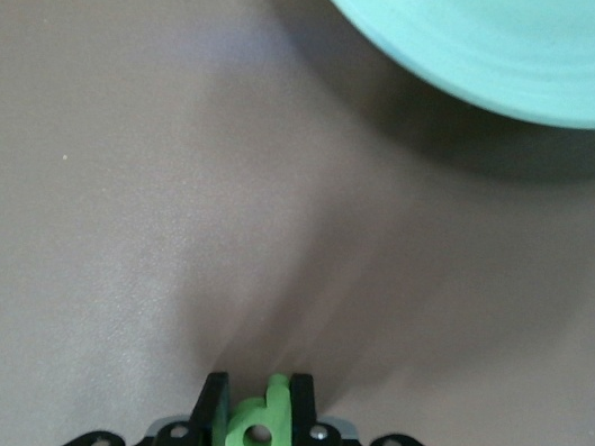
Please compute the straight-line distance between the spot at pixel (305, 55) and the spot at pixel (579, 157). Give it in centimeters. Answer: That's roughly 9.6 centimeters.
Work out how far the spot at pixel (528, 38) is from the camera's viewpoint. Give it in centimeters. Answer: 13.3 centimeters from the camera.
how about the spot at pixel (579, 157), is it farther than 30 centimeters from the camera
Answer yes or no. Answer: No.
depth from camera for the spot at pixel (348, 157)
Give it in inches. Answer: I'd say 5.7 inches.
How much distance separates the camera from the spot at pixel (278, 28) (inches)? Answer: I'd estimate 5.5 inches.
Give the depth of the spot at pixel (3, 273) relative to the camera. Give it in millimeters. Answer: I'd say 151 millimeters.
